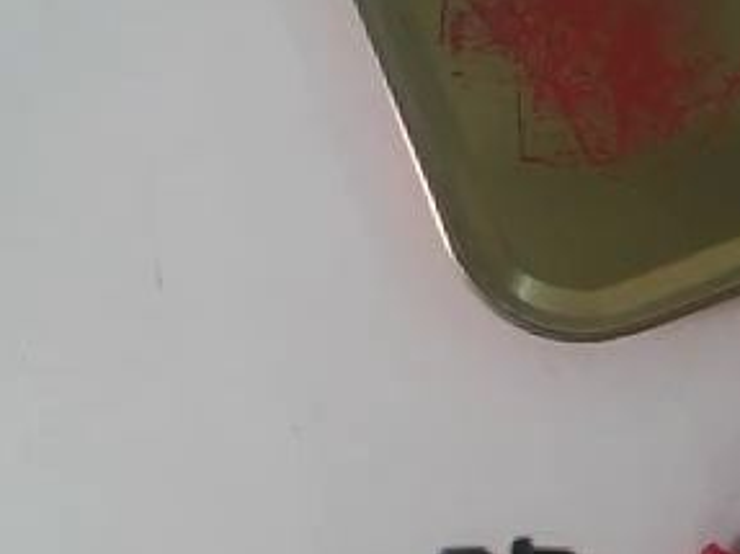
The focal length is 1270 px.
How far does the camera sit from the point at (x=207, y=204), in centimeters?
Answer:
Roughly 23.7 centimeters
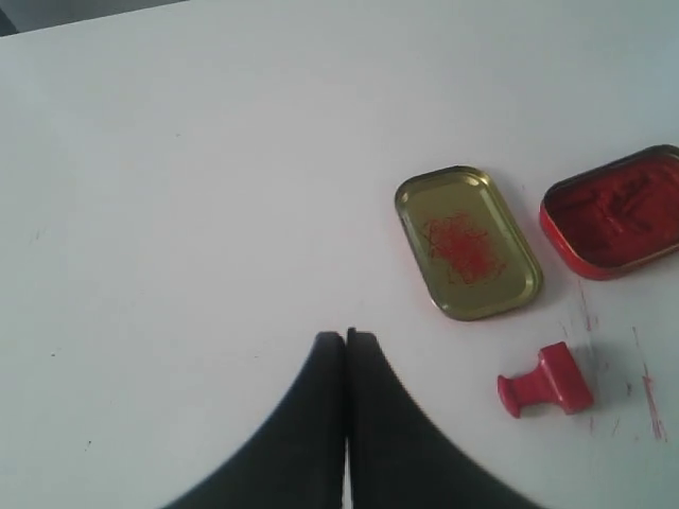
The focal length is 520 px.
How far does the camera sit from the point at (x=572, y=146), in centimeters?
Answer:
Roughly 46.0 centimeters
